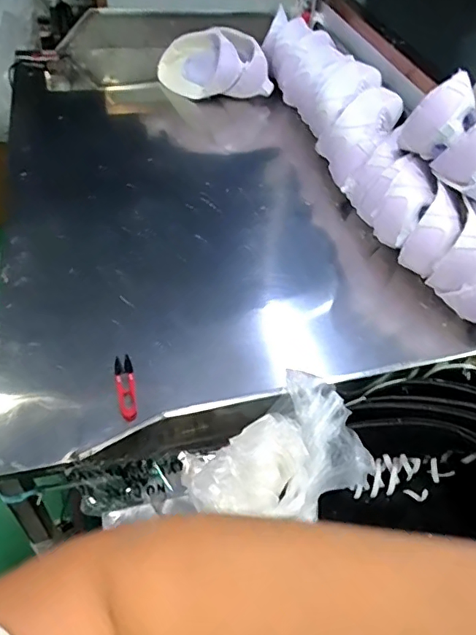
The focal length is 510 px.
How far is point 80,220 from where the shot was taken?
2.933 feet

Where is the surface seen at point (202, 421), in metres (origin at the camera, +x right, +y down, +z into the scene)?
(-0.044, 0.129, 0.627)

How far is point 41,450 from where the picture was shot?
24.02 inches

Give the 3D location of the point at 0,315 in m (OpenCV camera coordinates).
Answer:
(-0.353, -0.003, 0.751)

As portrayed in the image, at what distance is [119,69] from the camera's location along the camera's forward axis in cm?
152.5

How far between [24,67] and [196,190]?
623mm

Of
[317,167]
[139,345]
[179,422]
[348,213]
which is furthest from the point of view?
[317,167]

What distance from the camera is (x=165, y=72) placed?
1326 mm

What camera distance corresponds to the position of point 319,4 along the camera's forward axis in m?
1.426

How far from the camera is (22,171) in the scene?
0.994 metres

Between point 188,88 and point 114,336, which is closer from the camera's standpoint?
point 114,336

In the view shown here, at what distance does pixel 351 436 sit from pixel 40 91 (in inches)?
46.18

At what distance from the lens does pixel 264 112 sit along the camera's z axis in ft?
4.442

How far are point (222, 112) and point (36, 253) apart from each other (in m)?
0.740

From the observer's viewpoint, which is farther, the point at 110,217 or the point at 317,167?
the point at 317,167

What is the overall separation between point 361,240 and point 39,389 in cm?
62.9

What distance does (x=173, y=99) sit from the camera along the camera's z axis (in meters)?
1.397

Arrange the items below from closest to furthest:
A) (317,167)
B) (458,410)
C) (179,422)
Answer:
(458,410)
(179,422)
(317,167)

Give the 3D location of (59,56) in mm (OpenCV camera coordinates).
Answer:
(-485, -709, 1374)

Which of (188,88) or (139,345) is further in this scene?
(188,88)

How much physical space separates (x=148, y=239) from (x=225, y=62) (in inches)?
22.89

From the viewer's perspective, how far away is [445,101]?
800 mm

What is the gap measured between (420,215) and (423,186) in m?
0.053
